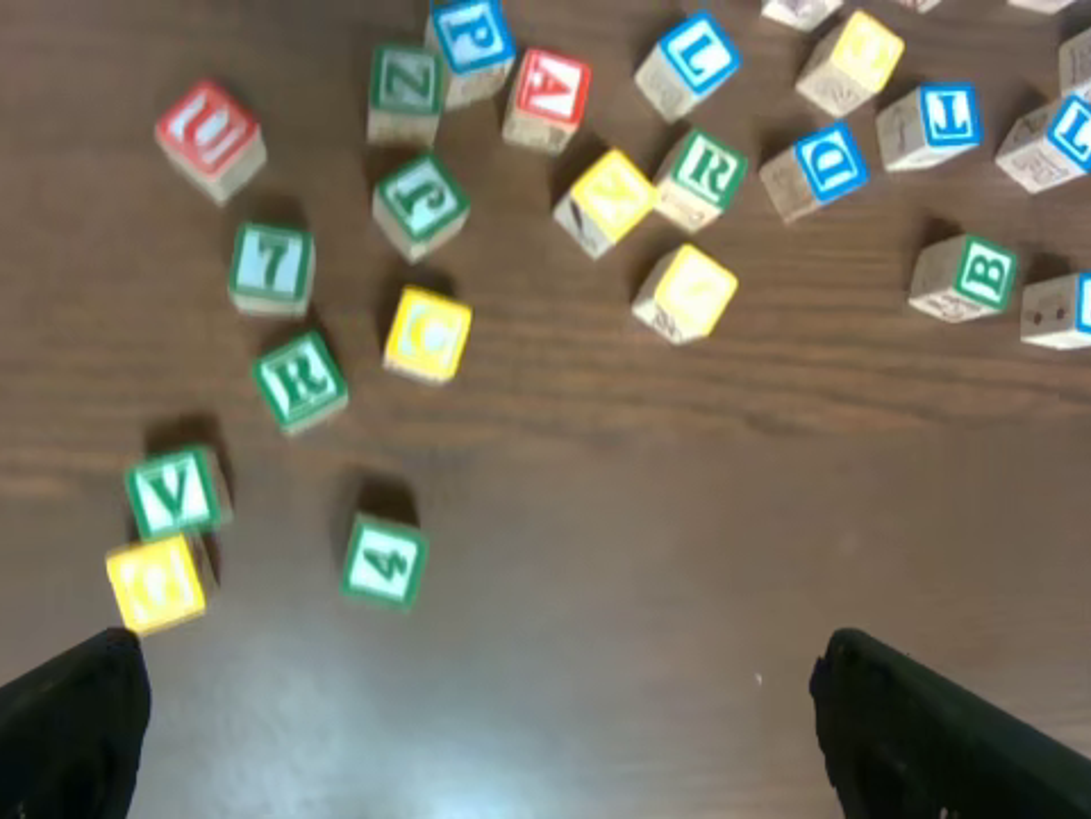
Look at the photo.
| width of the green-framed cube at <301, 383> | 0.030 m. |
| width across the yellow-faced cube at <432, 319> | 0.029 m. |
